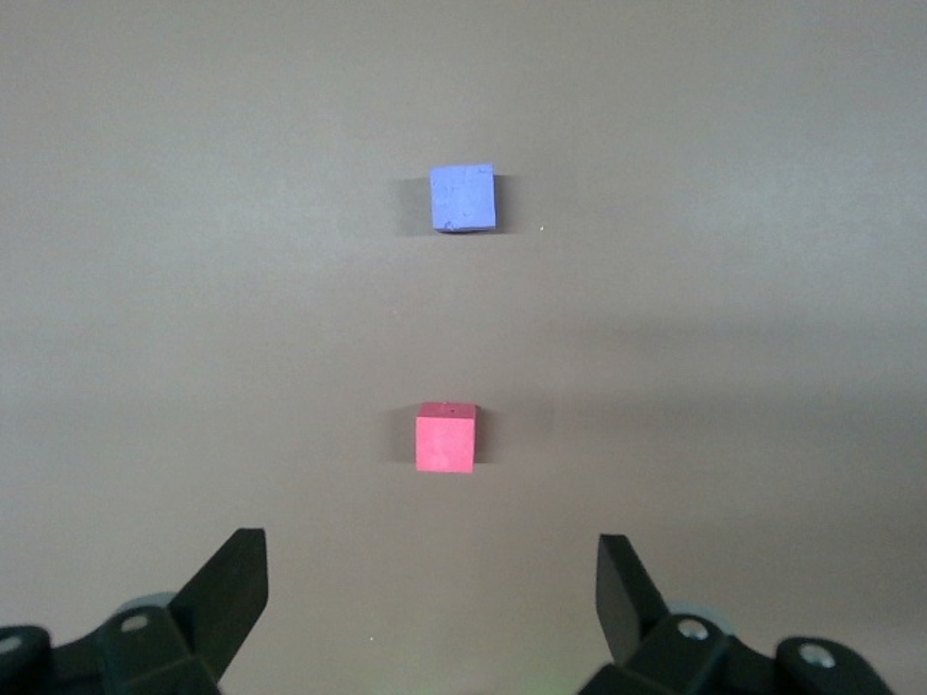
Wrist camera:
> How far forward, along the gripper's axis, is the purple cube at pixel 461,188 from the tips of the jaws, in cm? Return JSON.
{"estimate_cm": 39.3}
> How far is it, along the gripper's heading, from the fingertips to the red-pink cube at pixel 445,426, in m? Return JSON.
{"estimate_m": 0.417}
